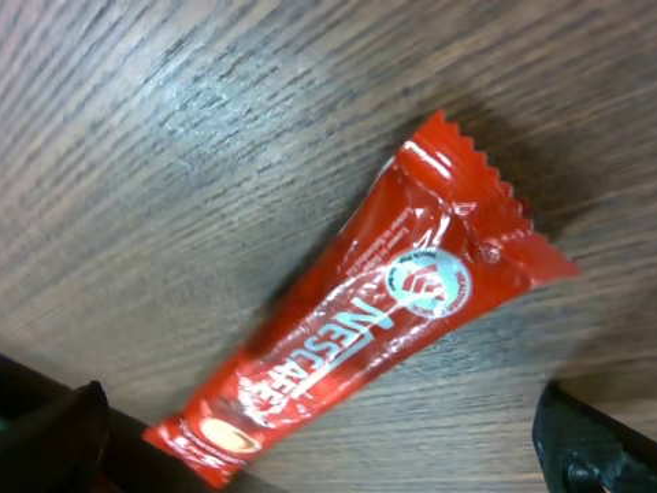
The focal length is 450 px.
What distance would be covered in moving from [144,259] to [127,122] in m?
0.038

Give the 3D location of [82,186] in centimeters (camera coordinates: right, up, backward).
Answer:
(-6.3, 1.5, -11.1)

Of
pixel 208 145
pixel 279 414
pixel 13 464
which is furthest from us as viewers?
pixel 279 414

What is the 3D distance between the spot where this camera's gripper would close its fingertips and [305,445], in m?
0.052

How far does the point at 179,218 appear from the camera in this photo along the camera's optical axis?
10.5cm

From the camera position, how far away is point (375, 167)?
8.1 centimetres

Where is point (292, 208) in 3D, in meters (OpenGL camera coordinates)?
(-0.008, 0.008, -0.093)

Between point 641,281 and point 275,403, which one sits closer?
point 641,281

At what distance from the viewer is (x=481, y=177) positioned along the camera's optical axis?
6.9 centimetres

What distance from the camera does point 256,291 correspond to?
10.9cm

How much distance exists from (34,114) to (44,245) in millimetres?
44

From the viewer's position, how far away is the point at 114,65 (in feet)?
0.291

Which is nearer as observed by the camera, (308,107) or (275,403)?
(308,107)

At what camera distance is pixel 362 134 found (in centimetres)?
7.9

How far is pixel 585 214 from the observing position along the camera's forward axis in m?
0.073

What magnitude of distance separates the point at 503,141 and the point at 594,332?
0.042m

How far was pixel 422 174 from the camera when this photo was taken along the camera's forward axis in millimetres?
72

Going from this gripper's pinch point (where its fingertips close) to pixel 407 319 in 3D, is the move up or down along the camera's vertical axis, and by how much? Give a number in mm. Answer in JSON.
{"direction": "up", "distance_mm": 21}

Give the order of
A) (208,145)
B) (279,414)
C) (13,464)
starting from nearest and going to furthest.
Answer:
(13,464), (208,145), (279,414)

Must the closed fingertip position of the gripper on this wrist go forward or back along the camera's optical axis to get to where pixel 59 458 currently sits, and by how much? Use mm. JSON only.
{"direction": "back", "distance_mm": 17}

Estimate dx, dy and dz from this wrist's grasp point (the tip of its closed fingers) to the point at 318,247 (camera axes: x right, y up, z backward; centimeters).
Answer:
(-0.1, 3.4, -0.1)

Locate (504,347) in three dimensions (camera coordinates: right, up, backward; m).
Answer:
(0.037, -0.021, -0.093)

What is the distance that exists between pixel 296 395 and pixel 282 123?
63mm

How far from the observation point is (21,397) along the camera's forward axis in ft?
0.666

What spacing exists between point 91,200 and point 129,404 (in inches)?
3.60

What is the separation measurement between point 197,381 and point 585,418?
4.26 inches

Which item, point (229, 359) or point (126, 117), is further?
point (229, 359)
